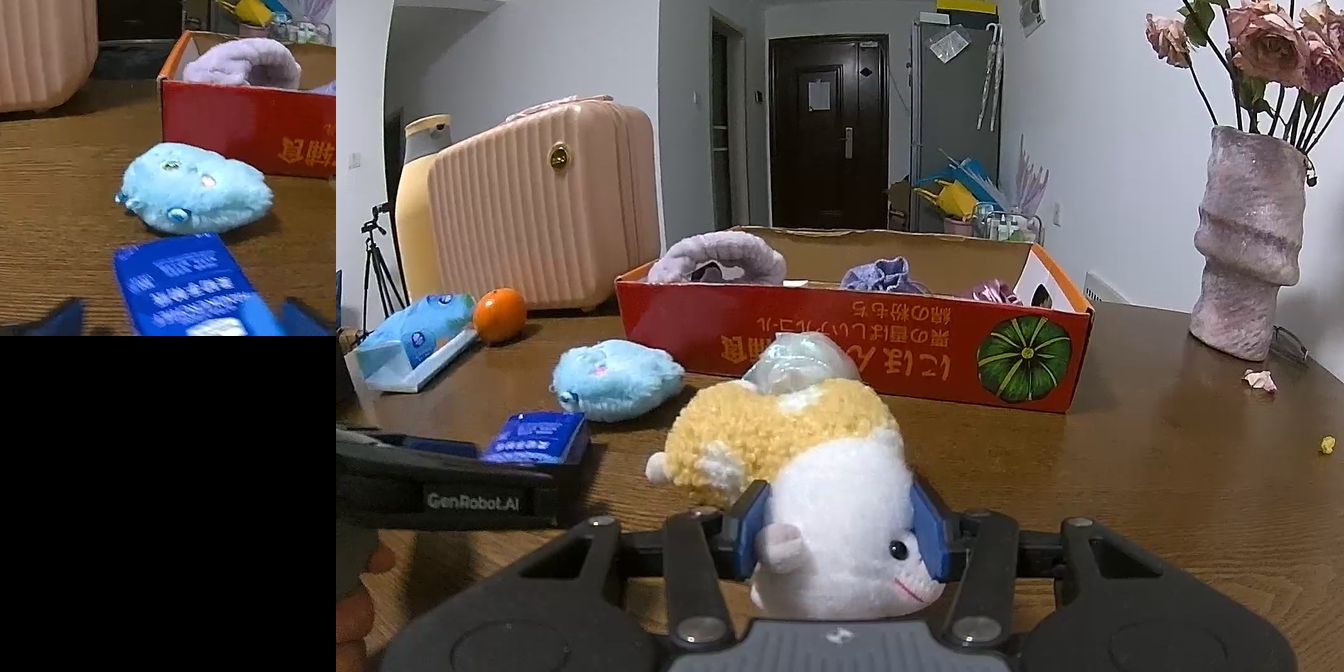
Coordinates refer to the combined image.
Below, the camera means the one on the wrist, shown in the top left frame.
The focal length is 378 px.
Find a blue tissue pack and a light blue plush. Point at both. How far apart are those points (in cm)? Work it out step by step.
Blue tissue pack: at (199, 315), depth ≈ 14.4 cm
Light blue plush: at (194, 196), depth ≈ 20.2 cm
Gap in the image plane ≈ 4.8 cm
Depth gap = 20.2 - 14.4 = 5.8 cm
Distance = √(gap in the image plane² + depth gap²) = √(4.8² + 5.8²) = 7.5 cm
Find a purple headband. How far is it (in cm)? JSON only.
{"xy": [244, 63], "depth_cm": 24.7}
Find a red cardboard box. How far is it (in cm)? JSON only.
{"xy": [287, 136], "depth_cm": 26.2}
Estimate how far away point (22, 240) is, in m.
0.219
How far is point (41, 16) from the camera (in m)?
0.310
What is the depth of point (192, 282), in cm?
15.9
